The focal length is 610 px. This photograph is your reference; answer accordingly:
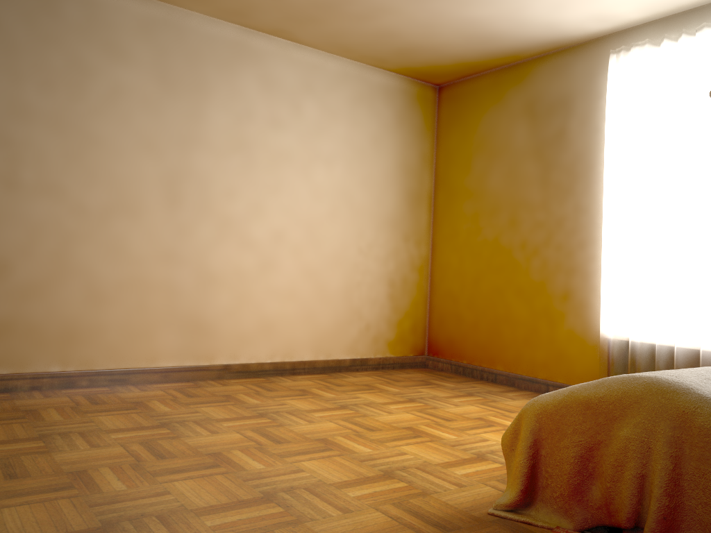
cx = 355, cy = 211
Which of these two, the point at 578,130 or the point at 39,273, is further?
the point at 578,130

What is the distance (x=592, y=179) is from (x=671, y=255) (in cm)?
77

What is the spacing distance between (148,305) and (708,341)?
10.8 feet

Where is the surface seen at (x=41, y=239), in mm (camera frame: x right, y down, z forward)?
(-1821, 165, 3555)

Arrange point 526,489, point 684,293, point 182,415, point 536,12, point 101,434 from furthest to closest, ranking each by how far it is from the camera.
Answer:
point 536,12 > point 684,293 > point 182,415 > point 101,434 > point 526,489

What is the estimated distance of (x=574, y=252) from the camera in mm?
4200

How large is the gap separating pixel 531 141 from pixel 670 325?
166 cm

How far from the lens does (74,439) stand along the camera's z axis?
258 centimetres

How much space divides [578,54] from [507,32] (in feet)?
1.84

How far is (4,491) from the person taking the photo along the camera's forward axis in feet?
6.48

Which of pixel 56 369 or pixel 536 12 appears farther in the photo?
pixel 536 12

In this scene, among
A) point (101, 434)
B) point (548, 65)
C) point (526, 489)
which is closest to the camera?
point (526, 489)

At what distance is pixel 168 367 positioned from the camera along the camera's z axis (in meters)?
3.95

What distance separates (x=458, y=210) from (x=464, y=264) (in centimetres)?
46

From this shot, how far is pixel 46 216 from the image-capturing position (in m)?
3.58

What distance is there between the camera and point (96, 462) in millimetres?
2304

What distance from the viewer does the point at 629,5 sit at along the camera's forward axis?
373 centimetres

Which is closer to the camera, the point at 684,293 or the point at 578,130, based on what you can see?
the point at 684,293

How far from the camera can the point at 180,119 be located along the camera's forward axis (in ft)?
13.4

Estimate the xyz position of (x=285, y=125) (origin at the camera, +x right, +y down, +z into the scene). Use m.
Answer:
(-0.52, -0.64, 4.55)

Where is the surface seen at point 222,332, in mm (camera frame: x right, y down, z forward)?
(-907, 829, 4182)

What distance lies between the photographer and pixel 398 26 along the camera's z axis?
4.23m

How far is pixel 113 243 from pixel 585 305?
10.1ft
